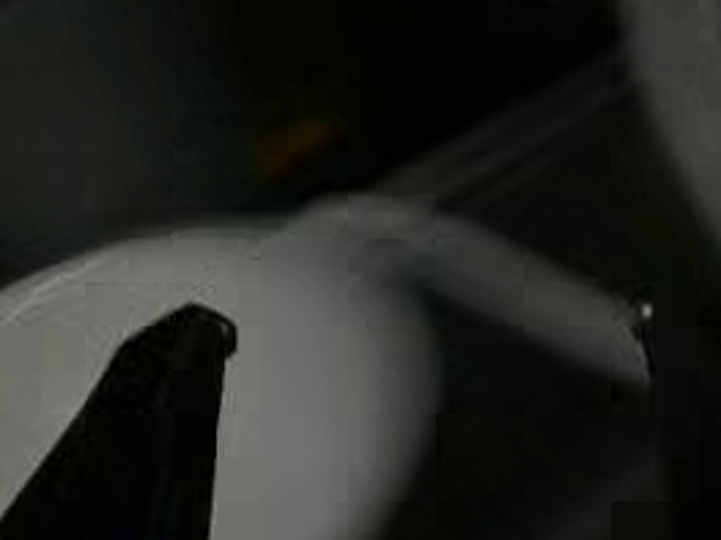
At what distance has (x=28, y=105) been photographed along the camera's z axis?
300 millimetres

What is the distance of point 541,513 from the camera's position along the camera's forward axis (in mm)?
494

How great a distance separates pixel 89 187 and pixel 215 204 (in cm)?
4.5

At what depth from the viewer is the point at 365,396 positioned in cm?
25.3

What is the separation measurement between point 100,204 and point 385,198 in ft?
0.437

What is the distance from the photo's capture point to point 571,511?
503mm

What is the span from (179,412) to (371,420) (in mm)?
161

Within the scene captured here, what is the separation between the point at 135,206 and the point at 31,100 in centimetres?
4.8

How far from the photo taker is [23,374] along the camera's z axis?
1.026 feet

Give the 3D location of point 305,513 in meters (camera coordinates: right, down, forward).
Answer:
(-0.012, 0.052, 0.243)

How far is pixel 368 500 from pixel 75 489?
0.158 meters

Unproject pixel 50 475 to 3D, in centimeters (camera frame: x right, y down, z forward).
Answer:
(-2.2, 1.5, 8.1)

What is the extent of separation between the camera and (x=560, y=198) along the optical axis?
17.52 inches

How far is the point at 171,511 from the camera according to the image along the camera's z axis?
0.260 feet

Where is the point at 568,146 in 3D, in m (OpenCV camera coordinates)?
(0.083, -0.050, 0.444)

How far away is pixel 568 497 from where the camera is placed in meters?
0.500

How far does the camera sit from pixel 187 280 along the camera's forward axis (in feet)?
1.028
